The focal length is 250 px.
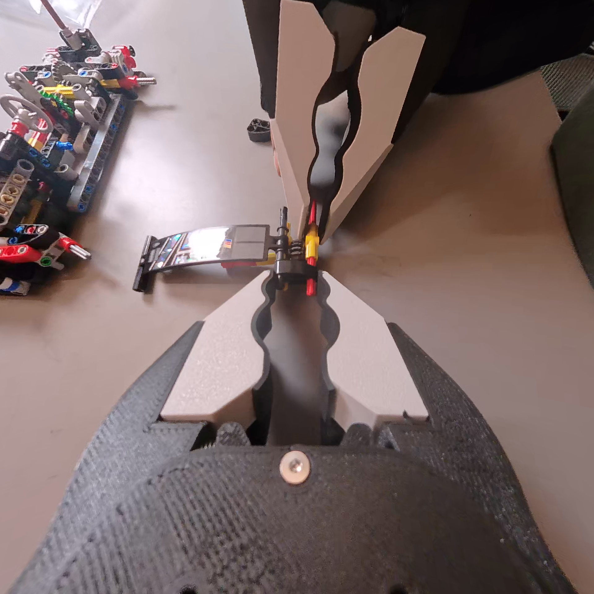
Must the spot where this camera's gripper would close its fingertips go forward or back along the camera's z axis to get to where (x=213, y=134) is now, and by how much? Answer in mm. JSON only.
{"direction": "forward", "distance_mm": 56}

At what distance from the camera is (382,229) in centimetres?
17.0

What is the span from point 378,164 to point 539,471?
17.3 centimetres

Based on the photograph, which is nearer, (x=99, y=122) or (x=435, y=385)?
(x=435, y=385)

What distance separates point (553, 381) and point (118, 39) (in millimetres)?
468

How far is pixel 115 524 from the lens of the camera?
4.3 centimetres

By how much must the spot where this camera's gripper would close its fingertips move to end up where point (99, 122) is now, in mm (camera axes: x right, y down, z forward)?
(-161, -128, 51)

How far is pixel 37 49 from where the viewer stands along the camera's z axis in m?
0.264

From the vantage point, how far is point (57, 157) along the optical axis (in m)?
0.181

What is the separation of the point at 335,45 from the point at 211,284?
138mm

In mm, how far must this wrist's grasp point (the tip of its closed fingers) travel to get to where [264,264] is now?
21

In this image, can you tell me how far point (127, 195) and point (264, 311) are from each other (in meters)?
0.173

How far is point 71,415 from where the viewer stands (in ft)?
0.474

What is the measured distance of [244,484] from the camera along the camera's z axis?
4.8cm

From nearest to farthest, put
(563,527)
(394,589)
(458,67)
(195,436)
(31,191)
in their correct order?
(394,589), (195,436), (563,527), (31,191), (458,67)

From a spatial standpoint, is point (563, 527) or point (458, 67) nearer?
point (563, 527)

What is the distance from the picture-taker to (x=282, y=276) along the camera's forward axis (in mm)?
139

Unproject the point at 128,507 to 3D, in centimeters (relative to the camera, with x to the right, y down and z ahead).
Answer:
(-3.0, 3.8, 4.5)

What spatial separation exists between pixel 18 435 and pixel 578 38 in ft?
1.597

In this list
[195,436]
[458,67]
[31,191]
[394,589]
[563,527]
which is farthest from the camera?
[458,67]

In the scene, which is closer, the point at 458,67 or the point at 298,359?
the point at 298,359

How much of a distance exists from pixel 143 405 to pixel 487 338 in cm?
16.8

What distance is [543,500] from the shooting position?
118 millimetres

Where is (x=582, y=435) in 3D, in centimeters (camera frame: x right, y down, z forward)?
(14.3, 6.9, 12.5)

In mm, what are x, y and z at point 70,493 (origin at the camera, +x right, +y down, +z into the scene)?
(-45, 39, 49)

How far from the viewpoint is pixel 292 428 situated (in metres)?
0.135

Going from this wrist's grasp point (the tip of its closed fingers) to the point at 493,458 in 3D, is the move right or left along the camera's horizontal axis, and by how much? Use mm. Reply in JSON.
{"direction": "right", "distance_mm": 44}
